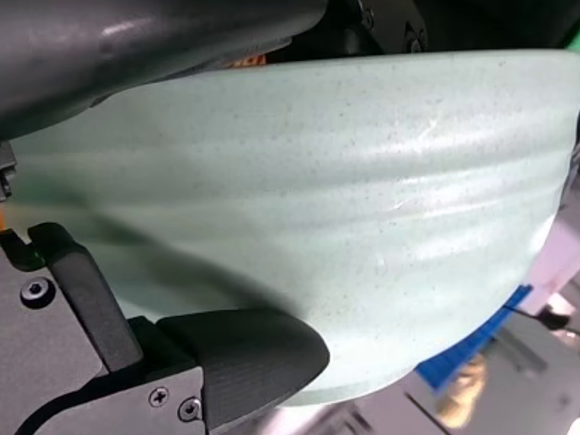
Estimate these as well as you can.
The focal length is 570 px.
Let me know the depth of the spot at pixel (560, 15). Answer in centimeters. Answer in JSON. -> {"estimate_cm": 67.5}
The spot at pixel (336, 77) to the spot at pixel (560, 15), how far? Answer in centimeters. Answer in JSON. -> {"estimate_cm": 71.8}
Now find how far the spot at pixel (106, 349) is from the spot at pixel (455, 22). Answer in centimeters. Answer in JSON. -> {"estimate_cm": 77.2}
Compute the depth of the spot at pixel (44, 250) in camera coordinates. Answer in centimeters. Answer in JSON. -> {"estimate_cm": 7.3}
